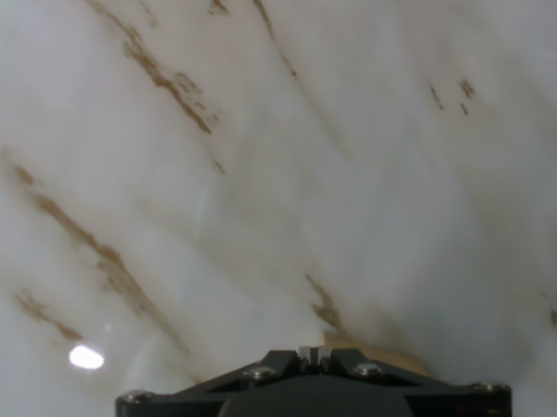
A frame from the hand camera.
If I'm looking through this camera, how far away is the surface at (x=66, y=368)? Answer: Its depth is about 0.315 m.
Next, the distance between the surface at (x=214, y=278) and the surface at (x=5, y=175). Answer: They're about 0.116 m apart.
Where along the depth axis is the surface at (x=243, y=37), counting from the camera? Answer: Maybe 0.279 m.
